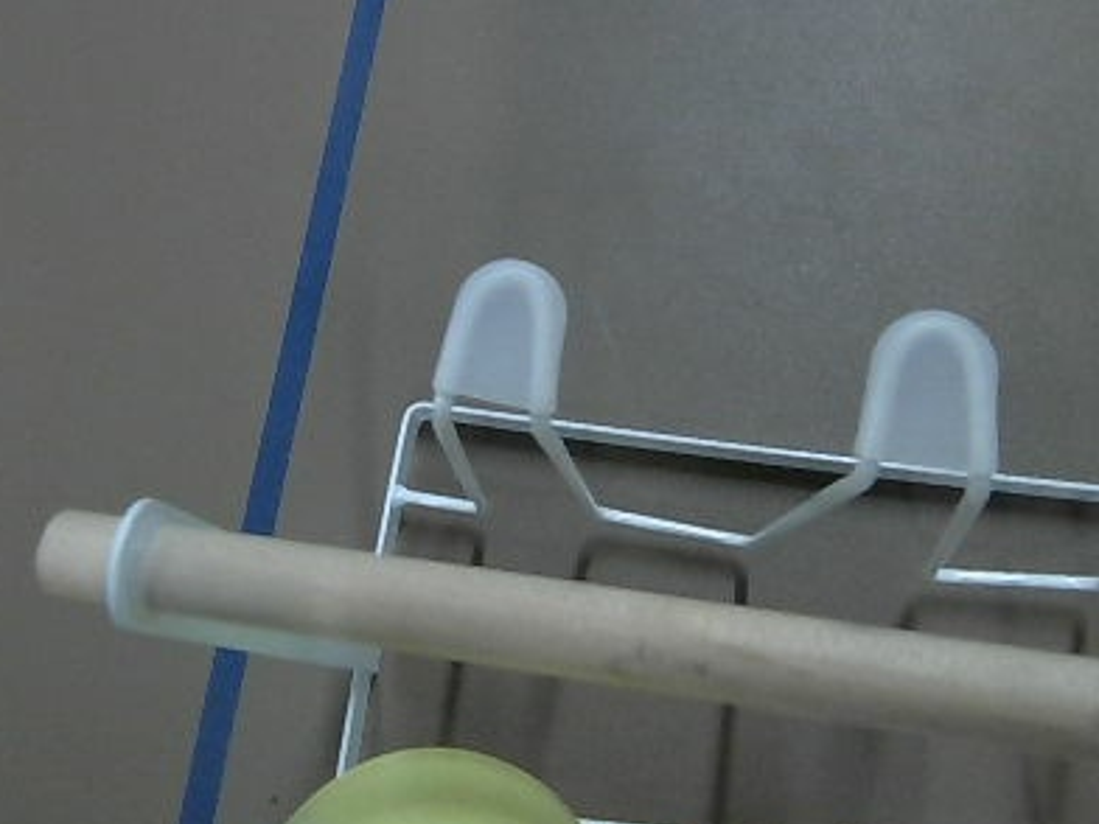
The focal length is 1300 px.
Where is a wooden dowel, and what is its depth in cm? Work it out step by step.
Position in the image: (525, 623)
Endpoints: (752, 707), (766, 613)
Apparent span = √((766 − 752)² + (707 − 613)²) = 95 px
True span ≈ 1.3 cm
Depth = focal length × true span / apparent span = 1300 × 1.3 / 95 = 17.8 cm
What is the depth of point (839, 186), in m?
0.377
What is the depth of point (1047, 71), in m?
0.378
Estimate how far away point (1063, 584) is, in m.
0.335
